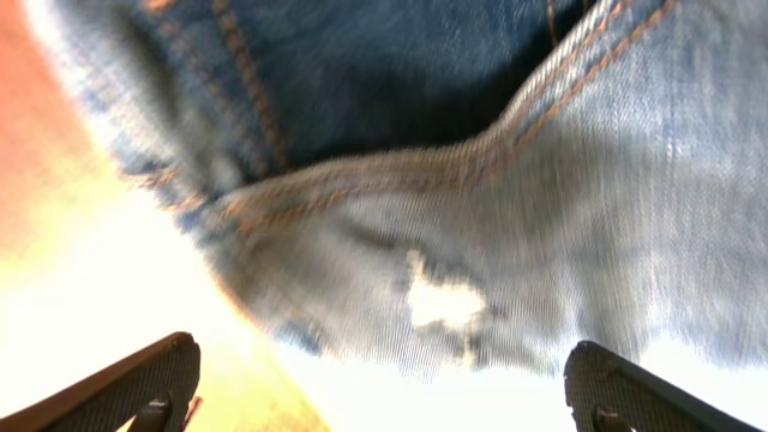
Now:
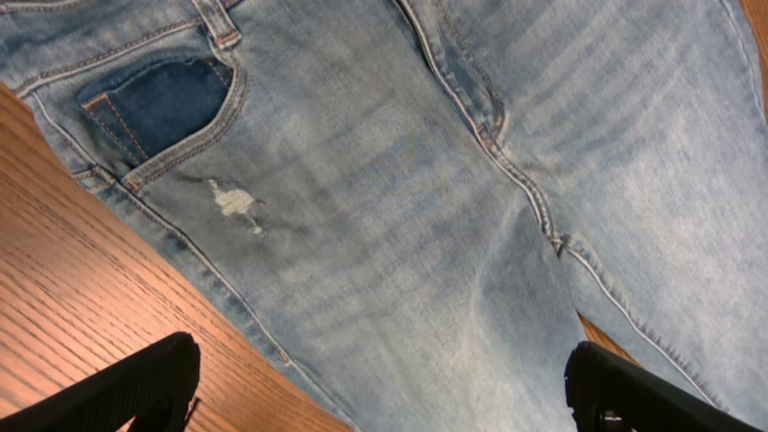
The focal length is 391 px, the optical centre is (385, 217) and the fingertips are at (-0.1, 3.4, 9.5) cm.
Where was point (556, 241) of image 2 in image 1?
out of view
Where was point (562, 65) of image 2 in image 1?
out of view
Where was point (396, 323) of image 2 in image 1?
out of view
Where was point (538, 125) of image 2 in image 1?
out of view
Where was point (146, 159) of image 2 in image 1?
[283, 170]
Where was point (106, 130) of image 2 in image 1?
[201, 79]
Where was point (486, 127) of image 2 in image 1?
out of view
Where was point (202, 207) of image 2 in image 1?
[375, 295]
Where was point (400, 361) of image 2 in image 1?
out of view
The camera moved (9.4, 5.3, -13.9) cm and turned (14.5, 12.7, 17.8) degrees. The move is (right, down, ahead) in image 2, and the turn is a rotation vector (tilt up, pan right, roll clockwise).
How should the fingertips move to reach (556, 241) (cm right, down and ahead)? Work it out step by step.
Match in image 1: out of view, so can't triangulate
Depth by eye: about 30.1 cm
Right of the camera = (x - centre x) * depth / focal length = (556 - 385) * 30.1 / 391 = 13.2 cm
Down from the camera = (y - centre y) * depth / focal length = (241 - 217) * 30.1 / 391 = 1.8 cm
From the fingertips = (right, down, depth) - fingertips = (13.2, 1.8, 30.1) - (-0.1, 3.4, 9.5) = (13.3, -1.6, 20.6) cm
Is that point where the fingertips would close? no
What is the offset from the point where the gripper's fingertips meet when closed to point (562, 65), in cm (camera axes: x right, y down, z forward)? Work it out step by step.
Match in image 1: out of view, so can't triangulate
Depth by eye: about 27.2 cm
Right of the camera: about 12.4 cm
Down from the camera: about -10.7 cm
From the fingertips = (right, down, depth) - fingertips = (12.4, -10.7, 27.2) - (-0.1, 3.4, 9.5) = (12.5, -14.1, 17.7) cm
Is that point where the fingertips would close? no
